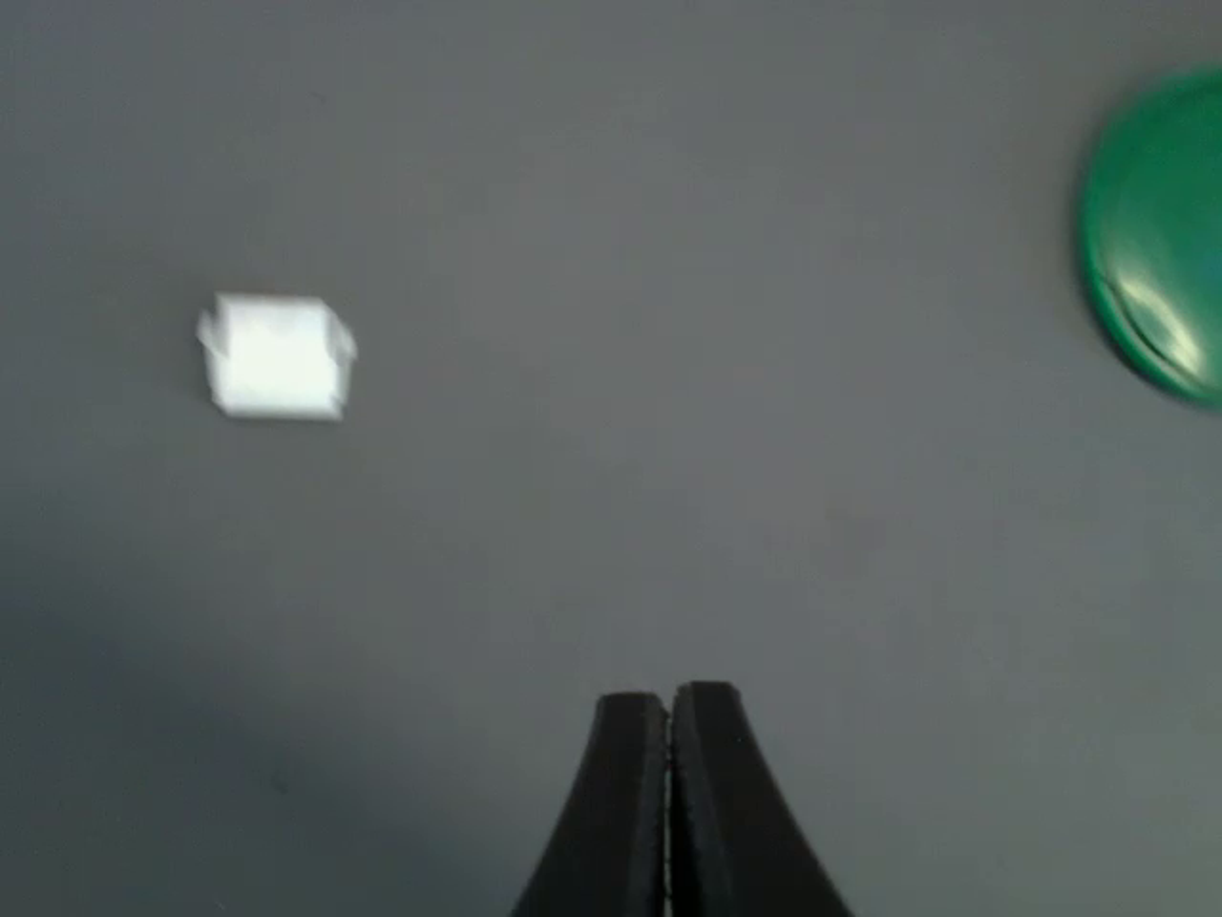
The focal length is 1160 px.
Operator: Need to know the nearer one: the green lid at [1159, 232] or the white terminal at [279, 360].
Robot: the white terminal
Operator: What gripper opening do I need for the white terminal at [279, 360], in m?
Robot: 0.032 metres
